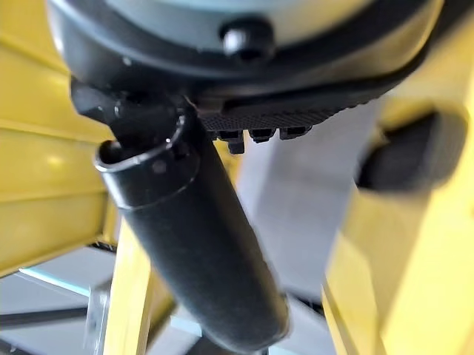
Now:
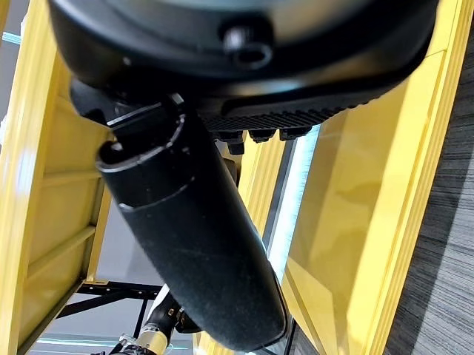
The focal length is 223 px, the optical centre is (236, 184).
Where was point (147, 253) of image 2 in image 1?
on the gripper
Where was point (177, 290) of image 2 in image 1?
on the gripper
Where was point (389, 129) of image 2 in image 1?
out of view
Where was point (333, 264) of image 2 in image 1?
out of view
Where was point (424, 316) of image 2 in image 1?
out of view
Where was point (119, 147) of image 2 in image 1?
on the gripper
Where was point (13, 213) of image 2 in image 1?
hidden
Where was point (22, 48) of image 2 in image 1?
out of view
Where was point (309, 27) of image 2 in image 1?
on the gripper
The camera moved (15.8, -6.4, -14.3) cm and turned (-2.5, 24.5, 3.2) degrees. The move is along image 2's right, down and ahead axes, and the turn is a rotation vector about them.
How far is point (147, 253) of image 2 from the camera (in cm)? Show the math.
Same point in image 1: it moves with the camera, so can't triangulate
Depth: about 6.8 cm
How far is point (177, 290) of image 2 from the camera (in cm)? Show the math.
Same point in image 1: it moves with the camera, so can't triangulate
Depth: about 7.3 cm
